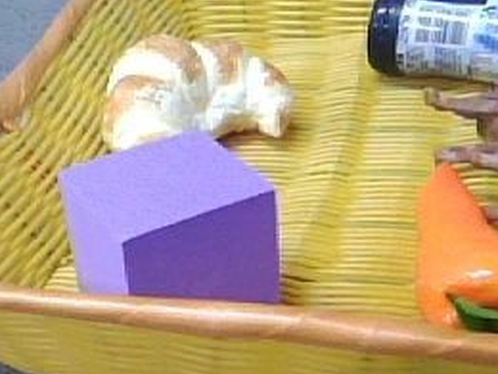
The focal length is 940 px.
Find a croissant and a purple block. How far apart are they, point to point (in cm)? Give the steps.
Croissant: pixel (173, 85), depth ≈ 45.3 cm
Purple block: pixel (173, 219), depth ≈ 31.4 cm
Difference in the image plane ≈ 7.5 cm
Depth difference = 45.3 − 31.4 = 13.9 cm
Total distance = √(difference in the image plane² + depth difference²) = √(7.5² + 13.9²) = 15.8 cm
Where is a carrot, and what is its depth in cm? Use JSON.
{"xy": [468, 259], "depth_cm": 32.1}
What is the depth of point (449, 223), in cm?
35.1
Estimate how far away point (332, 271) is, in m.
0.394
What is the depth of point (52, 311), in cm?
28.4
